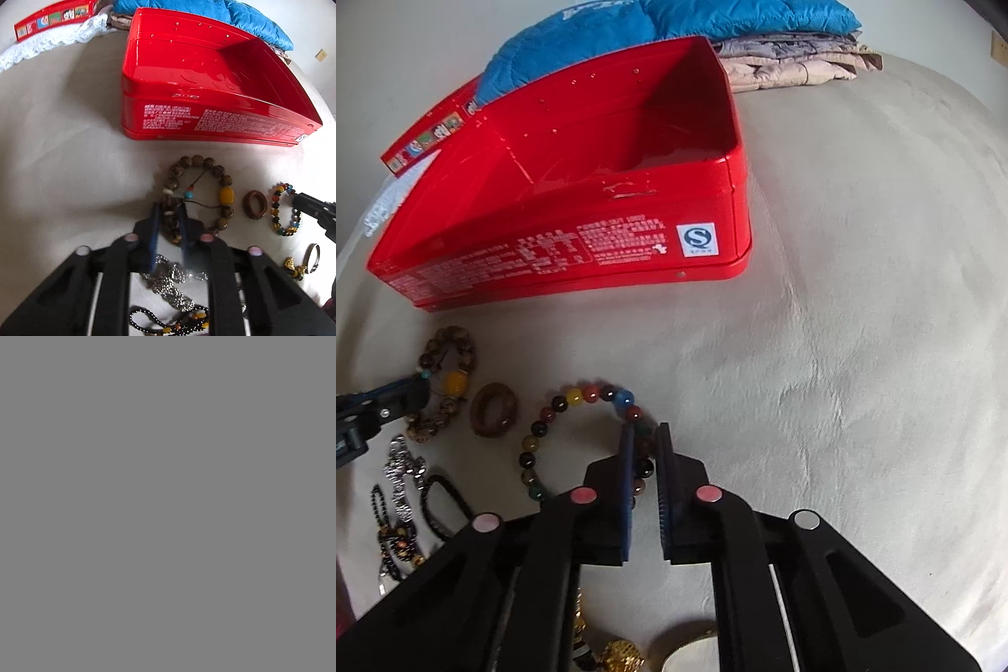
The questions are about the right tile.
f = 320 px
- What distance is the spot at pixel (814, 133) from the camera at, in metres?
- 0.194m
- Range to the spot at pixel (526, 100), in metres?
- 0.238m
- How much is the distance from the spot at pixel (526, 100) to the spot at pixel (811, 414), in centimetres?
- 36.6cm
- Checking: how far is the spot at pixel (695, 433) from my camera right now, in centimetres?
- 12.4cm
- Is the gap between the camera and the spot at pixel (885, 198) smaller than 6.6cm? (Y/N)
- N
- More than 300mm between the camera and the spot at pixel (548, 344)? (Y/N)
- N
